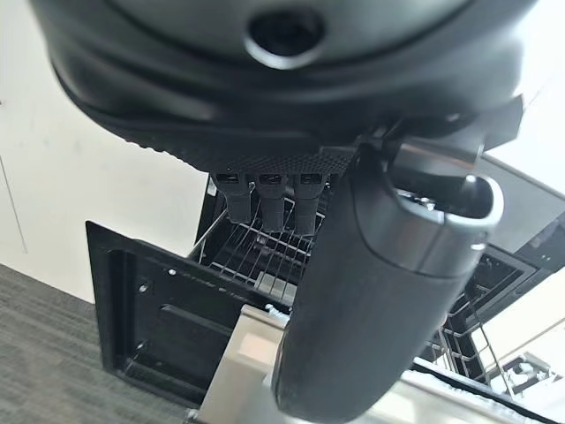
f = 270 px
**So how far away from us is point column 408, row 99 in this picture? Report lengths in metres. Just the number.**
0.051

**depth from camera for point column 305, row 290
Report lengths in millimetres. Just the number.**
82

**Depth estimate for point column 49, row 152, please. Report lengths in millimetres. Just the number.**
505

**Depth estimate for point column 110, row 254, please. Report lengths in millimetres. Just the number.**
233

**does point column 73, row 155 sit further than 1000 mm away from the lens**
No.

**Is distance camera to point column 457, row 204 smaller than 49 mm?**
No.

